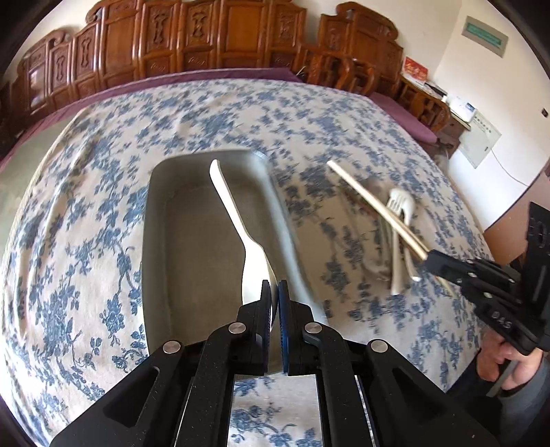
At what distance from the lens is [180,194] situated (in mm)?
231

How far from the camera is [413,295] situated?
0.712 ft

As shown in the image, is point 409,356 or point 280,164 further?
point 280,164

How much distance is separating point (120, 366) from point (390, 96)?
1.856 metres

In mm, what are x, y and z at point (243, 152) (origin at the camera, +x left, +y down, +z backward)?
(33, -88, -216)

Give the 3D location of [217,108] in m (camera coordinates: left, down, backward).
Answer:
(0.118, -0.256, -0.367)

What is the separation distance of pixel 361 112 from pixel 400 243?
43.9 centimetres

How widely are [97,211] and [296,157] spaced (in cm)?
30.0

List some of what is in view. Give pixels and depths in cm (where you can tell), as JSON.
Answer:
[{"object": "blue-flowered tablecloth", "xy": [103, 213], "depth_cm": 20.3}, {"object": "grey rectangular metal tray", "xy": [155, 241], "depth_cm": 17.0}, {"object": "cream plastic spoon", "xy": [237, 220]}]

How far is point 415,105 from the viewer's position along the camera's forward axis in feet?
3.291

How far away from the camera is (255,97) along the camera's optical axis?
16.70 inches

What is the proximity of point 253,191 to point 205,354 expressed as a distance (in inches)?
8.34

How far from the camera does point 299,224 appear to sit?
24.4cm

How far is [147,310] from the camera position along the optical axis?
0.122 metres

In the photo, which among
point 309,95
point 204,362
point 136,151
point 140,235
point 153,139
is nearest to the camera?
point 204,362

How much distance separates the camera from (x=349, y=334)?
0.183 m

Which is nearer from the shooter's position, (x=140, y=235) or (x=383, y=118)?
(x=140, y=235)

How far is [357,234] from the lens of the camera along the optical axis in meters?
0.251
